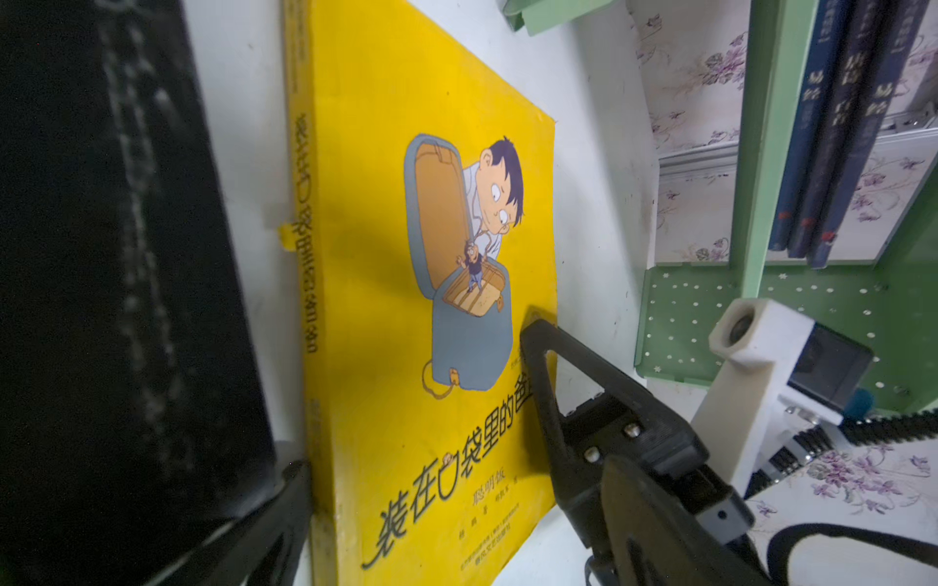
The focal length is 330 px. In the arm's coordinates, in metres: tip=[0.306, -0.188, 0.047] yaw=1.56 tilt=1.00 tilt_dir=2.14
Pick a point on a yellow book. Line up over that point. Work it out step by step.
Yellow book: at (421, 147)
Going straight down, the gripper lands at: (406, 457)
Offset right in the image ≈ 0.005 m
Offset up in the image ≈ 0.096 m
Image right, in the arm's axes = (cos(yaw), sin(yaw)) = (cos(1.56), sin(1.56)) = (0.011, 1.000)
Image up, in the arm's axes = (-sin(yaw), cos(yaw)) = (-1.000, 0.011)
Move = offset right · image right + offset up · image up = 0.005 · (0.011, 1.000) + 0.096 · (-1.000, 0.011) = (-0.096, 0.006) m
New position = tip + move = (0.306, -0.188) + (-0.096, 0.006) = (0.210, -0.182) m
Distance to move = √((-0.096)² + 0.006²) = 0.096 m
Lined up already (within 0.02 m)? 0.096 ≥ 0.02, so no
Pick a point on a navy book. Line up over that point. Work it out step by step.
Navy book: at (816, 80)
Going straight down, the gripper lands at: (406, 457)
Offset right in the image ≈ 0.145 m
Offset up in the image ≈ 0.143 m
Image right, in the arm's axes = (cos(yaw), sin(yaw)) = (cos(1.56), sin(1.56)) = (0.011, 1.000)
Image up, in the arm's axes = (-sin(yaw), cos(yaw)) = (-1.000, 0.011)
Move = offset right · image right + offset up · image up = 0.145 · (0.011, 1.000) + 0.143 · (-1.000, 0.011) = (-0.141, 0.147) m
New position = tip + move = (0.306, -0.188) + (-0.141, 0.147) = (0.165, -0.041) m
Distance to move = √((-0.141)² + 0.147²) = 0.204 m
Lined up already (within 0.02 m)? 0.204 ≥ 0.02, so no
